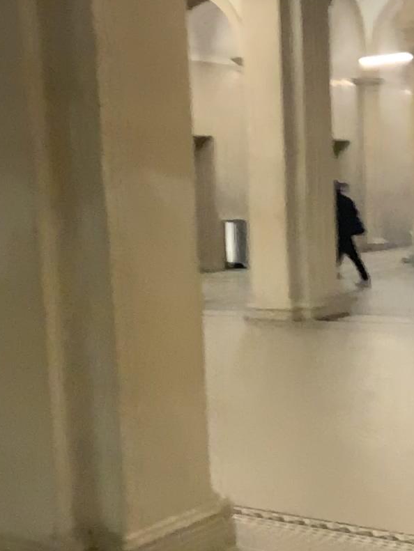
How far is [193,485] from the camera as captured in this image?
15.3 ft

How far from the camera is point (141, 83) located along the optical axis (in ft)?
14.0

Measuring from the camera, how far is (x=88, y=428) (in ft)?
13.8

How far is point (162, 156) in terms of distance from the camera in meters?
4.32

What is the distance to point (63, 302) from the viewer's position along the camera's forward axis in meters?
4.21

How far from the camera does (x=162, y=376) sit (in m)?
4.45
